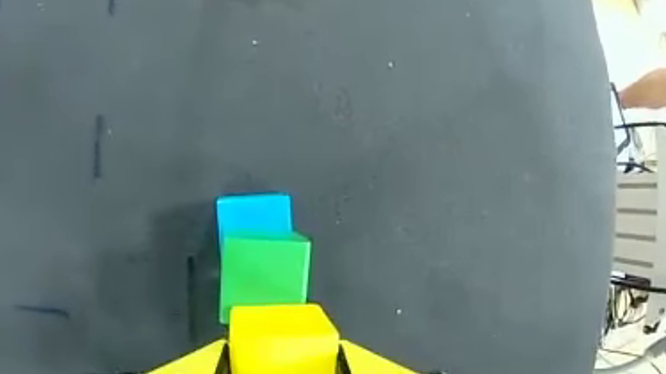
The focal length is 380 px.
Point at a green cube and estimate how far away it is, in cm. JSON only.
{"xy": [262, 268], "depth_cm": 12.5}
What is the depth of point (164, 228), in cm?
17.6
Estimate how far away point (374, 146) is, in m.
0.190
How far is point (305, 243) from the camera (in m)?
0.127
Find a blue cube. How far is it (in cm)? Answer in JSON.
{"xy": [259, 214], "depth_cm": 15.3}
